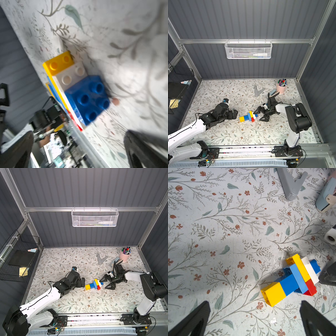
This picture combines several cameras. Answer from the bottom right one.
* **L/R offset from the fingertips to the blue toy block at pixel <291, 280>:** 8.3 cm right.
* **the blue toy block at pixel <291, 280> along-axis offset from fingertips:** 9.7 cm.
